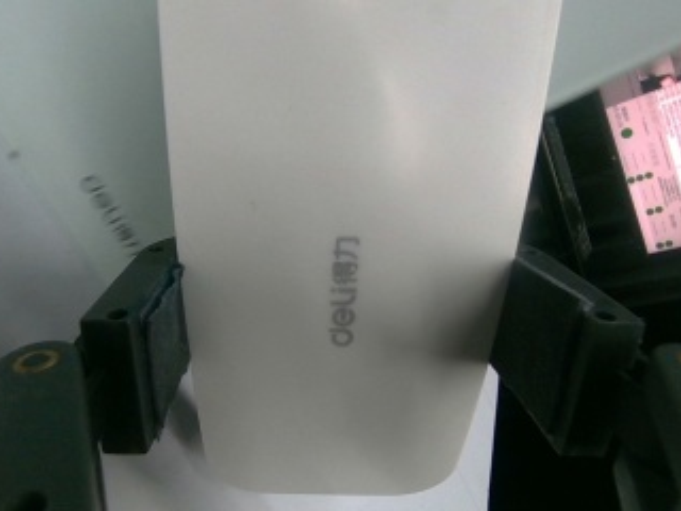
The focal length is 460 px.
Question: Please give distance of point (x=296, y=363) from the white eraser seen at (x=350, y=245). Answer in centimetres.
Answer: 2.7 centimetres

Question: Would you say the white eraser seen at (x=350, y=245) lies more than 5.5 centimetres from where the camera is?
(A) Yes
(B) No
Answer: (A) Yes

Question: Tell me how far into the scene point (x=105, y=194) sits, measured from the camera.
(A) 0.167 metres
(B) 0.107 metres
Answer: (B) 0.107 metres

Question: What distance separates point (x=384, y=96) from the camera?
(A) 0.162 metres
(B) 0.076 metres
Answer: (B) 0.076 metres

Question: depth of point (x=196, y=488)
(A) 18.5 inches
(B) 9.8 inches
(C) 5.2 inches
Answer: (C) 5.2 inches

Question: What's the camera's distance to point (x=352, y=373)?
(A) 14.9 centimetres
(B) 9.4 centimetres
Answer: (B) 9.4 centimetres

